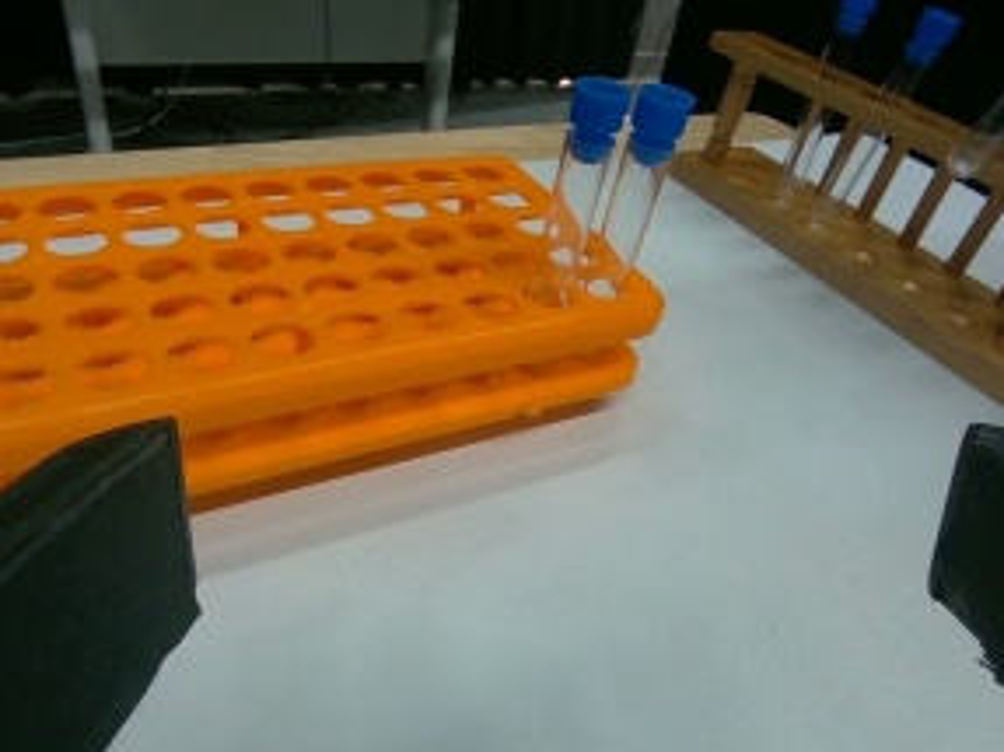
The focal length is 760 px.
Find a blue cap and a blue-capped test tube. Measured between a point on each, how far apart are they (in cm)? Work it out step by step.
Blue cap: at (662, 106), depth ≈ 21.3 cm
Blue-capped test tube: at (599, 96), depth ≈ 20.6 cm
Difference in the image plane ≈ 1.9 cm
Depth difference = 21.3 − 20.6 = 0.7 cm
Straight-line distance = √(difference in the image plane² + depth difference²) = √(1.9² + 0.7²) = 2.0 cm
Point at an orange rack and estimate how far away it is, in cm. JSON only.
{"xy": [292, 306], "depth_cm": 22.9}
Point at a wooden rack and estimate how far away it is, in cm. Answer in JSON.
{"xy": [981, 327], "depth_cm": 35.7}
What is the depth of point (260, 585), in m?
0.210
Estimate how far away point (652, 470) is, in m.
0.270
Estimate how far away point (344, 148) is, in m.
0.483
